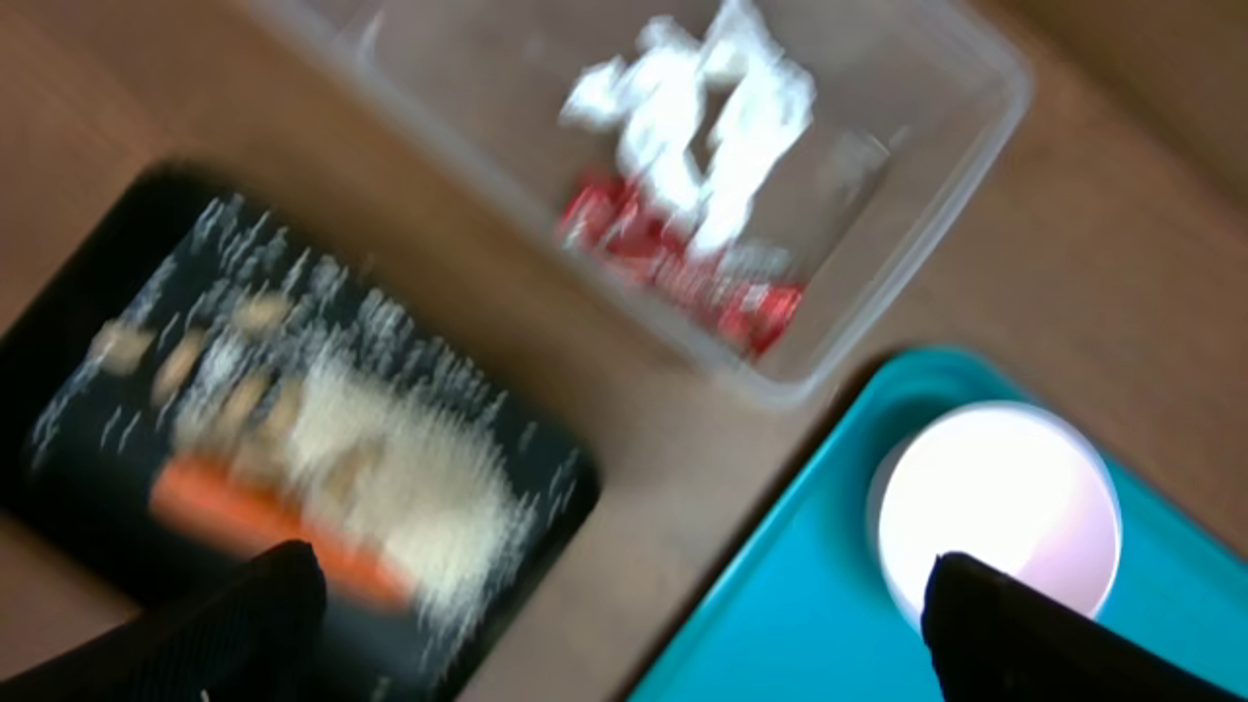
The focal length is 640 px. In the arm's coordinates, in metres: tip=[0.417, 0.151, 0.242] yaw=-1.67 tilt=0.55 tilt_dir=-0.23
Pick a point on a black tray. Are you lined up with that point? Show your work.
Black tray: at (80, 496)
Going straight down, the gripper lands at: (587, 458)
Error right in the picture ≈ -0.261 m
Error up in the picture ≈ -0.023 m
Picture right, in the arm's axes = (cos(yaw), sin(yaw)) = (cos(-1.67), sin(-1.67)) = (-0.099, -0.995)
Picture up, in the arm's axes = (-sin(yaw), cos(yaw)) = (0.995, -0.099)
Move = error right * picture right + error up * picture up = -0.261 * (-0.099, -0.995) + (-0.023) * (0.995, -0.099) = (0.003, 0.262) m
New position = tip + move = (0.417, 0.151) + (0.003, 0.262) = (0.420, 0.413) m
Distance to move = sqrt(0.003^2 + 0.262^2) = 0.262 m
Lined up (within 0.02 m)? 0.262 >= 0.02, so no
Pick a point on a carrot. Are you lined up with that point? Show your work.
Carrot: at (227, 513)
Going straight down, the gripper lands at: (587, 458)
Error right in the picture ≈ -0.173 m
Error up in the picture ≈ -0.026 m
Picture right, in the arm's axes = (cos(yaw), sin(yaw)) = (cos(-1.67), sin(-1.67)) = (-0.099, -0.995)
Picture up, in the arm's axes = (-sin(yaw), cos(yaw)) = (0.995, -0.099)
Move = error right * picture right + error up * picture up = -0.173 * (-0.099, -0.995) + (-0.026) * (0.995, -0.099) = (-0.009, 0.175) m
New position = tip + move = (0.417, 0.151) + (-0.009, 0.175) = (0.408, 0.326) m
Distance to move = sqrt((-0.009)^2 + 0.175^2) = 0.175 m
Lined up (within 0.02 m)? 0.175 >= 0.02, so no
